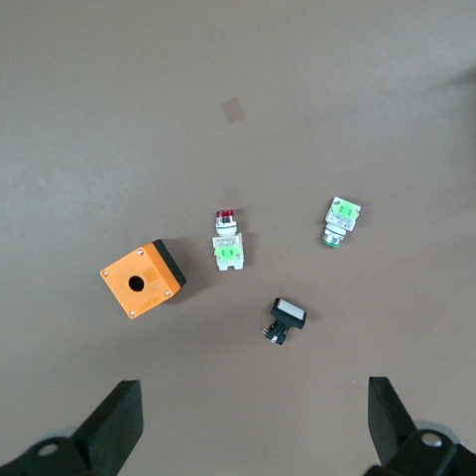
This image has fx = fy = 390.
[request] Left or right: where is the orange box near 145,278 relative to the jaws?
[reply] Left
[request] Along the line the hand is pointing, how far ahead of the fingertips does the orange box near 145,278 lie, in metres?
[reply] About 0.339 metres
